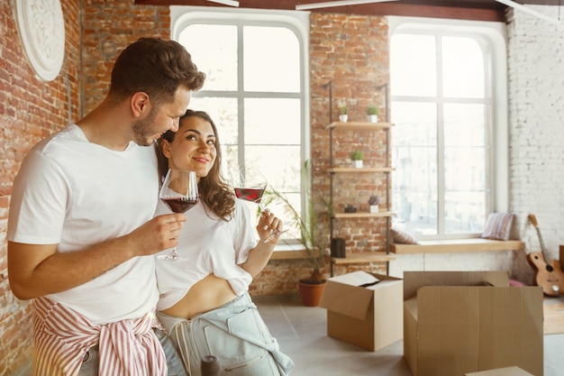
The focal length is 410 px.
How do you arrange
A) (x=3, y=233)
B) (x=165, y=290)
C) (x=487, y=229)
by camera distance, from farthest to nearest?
1. (x=487, y=229)
2. (x=3, y=233)
3. (x=165, y=290)

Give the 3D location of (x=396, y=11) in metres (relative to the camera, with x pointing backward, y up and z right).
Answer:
(-5.20, 2.21, 1.44)

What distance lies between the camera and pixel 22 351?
10.0 feet

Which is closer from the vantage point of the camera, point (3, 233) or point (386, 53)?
point (3, 233)

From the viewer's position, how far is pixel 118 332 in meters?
1.16

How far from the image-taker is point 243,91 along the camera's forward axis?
16.9 ft

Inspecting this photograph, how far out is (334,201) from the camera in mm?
5004

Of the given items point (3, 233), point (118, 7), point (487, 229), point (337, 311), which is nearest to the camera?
point (3, 233)

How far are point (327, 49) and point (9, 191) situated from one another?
12.0 feet

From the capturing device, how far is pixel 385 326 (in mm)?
3350

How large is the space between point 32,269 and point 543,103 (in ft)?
19.9

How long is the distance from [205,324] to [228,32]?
4.44 m

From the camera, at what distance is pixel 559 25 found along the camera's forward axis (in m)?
5.36

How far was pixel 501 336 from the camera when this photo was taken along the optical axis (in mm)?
2430

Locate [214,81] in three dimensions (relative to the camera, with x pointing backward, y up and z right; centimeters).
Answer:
(-510, 131, -83)

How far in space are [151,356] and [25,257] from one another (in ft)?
1.52

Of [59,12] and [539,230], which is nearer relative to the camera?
[59,12]

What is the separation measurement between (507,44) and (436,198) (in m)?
2.25

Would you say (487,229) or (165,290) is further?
(487,229)

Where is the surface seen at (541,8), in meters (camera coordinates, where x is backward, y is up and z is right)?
(-5.40, 2.34, 3.39)

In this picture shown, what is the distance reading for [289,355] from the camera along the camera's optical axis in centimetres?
325

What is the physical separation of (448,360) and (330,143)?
2.96 meters

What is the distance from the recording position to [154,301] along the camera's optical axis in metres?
1.32
